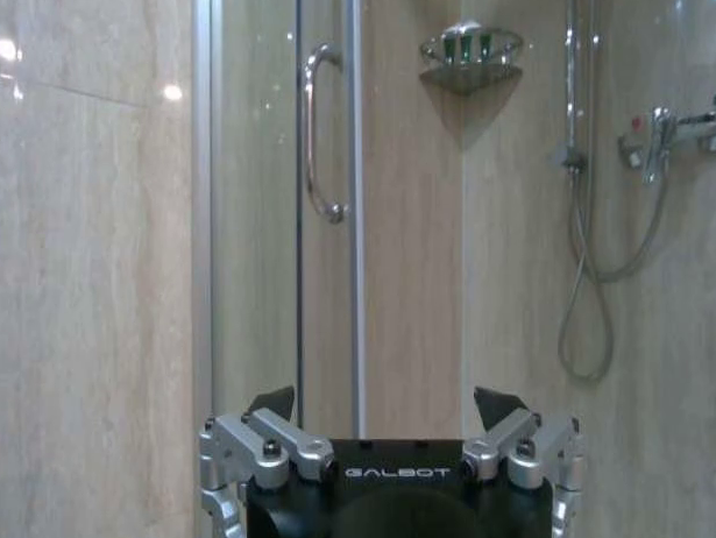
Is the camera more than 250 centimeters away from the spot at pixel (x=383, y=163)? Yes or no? no
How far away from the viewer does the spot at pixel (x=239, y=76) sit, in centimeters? 82
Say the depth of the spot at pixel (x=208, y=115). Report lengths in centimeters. 78
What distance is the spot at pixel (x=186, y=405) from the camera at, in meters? 0.78
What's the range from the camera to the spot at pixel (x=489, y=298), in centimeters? 120
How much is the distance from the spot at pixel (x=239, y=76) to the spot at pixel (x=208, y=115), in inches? 4
